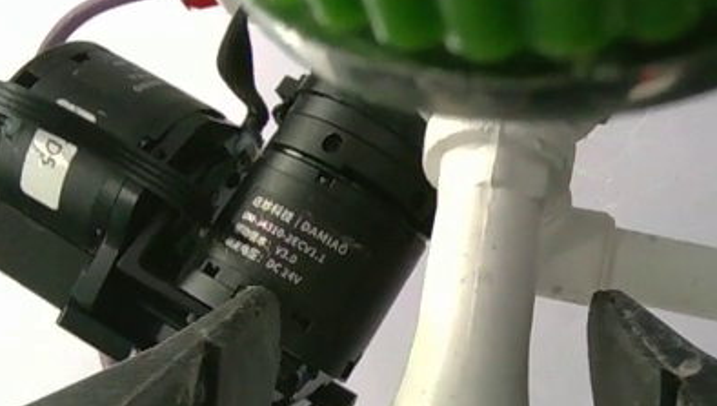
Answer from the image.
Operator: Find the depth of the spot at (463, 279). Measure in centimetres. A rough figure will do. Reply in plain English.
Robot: The depth is 12 cm.
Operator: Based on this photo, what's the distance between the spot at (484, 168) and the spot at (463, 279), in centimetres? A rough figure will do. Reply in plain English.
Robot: Close to 2 cm.
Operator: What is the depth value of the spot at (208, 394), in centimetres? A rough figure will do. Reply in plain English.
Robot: The spot at (208, 394) sits about 11 cm away.
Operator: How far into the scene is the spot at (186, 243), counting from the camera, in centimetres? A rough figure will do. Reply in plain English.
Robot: About 23 cm from the camera.
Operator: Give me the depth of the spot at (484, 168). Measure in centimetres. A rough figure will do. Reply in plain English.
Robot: Approximately 13 cm.
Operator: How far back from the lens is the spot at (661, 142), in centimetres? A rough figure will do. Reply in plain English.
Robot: Its depth is about 56 cm.
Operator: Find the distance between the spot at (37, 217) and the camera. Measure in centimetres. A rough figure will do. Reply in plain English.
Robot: 24 cm or so.
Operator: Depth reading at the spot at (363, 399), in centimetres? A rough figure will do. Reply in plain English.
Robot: It's about 59 cm away.
